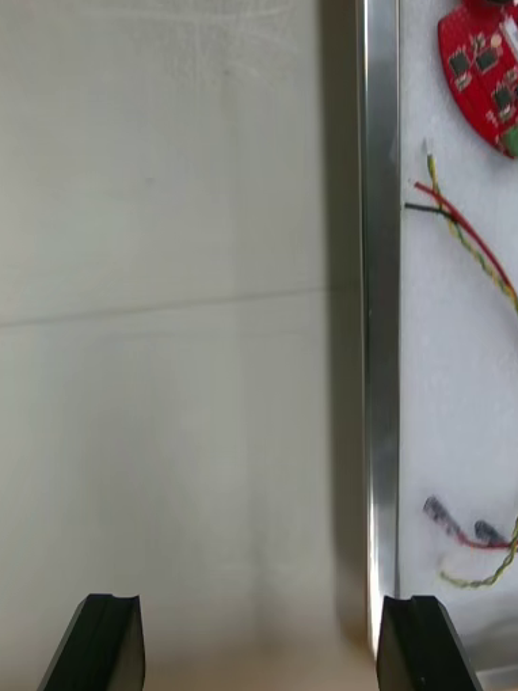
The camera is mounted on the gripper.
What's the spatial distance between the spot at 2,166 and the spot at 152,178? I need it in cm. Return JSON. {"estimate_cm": 4.8}
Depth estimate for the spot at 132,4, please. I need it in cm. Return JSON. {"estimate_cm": 16.4}
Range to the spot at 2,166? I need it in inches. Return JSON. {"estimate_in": 6.8}
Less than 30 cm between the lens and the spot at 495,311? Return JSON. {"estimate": true}
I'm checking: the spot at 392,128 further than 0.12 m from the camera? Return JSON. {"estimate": true}
